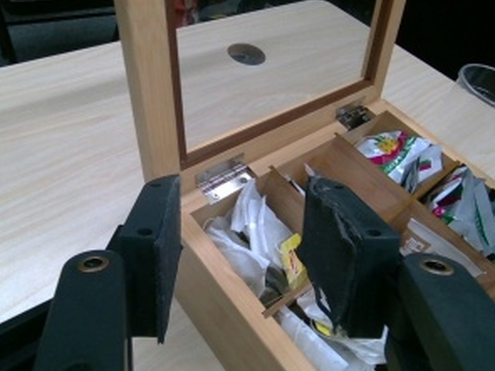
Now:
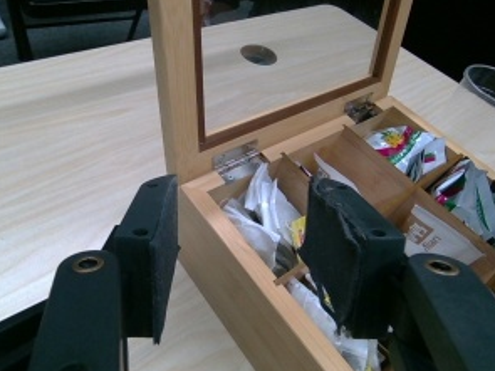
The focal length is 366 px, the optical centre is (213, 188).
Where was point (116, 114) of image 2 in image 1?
[97, 123]
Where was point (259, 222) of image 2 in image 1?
[246, 245]
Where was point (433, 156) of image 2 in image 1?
[429, 164]
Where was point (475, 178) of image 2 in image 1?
[473, 187]
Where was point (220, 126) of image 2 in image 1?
[203, 140]
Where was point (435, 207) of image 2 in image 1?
[432, 220]
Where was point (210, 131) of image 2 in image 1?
[192, 147]
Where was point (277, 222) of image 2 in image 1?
[266, 245]
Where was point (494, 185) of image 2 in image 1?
[492, 194]
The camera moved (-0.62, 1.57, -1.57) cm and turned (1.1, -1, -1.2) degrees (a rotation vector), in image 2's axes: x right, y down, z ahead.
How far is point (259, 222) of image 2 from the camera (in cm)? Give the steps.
In image 1: (246, 245)
Lens distortion: small
With the camera's turn undone = (246, 245) rotated by (-1.1, 1, 1.2) degrees = (251, 253)
Disparity in y = 253 − 222 = 31 px
Pixels from centre = 253 − 188 = 65 px
Depth = (focal length × move down − pixels from centre × move ahead) ÷ disparity = (366 × 1.57 − 65 × (-1.57)) ÷ 31 = (574.62 − (-102.05)) ÷ 31 = 676.67 ÷ 31 = 21.8 cm
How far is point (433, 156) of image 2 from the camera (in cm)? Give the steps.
In image 1: (429, 164)
Lens distortion: small
With the camera's turn undone = (429, 164) rotated by (-1.1, 1, 1.2) degrees = (438, 175)
Disparity in y = 175 − 156 = 19 px
Pixels from centre = 175 − 188 = -13 px
Depth = (focal length × move down − pixels from centre × move ahead) ÷ disparity = (366 × 1.57 − (-13) × (-1.57)) ÷ 19 = (574.62 − 20.41) ÷ 19 = 554.21 ÷ 19 = 29.2 cm
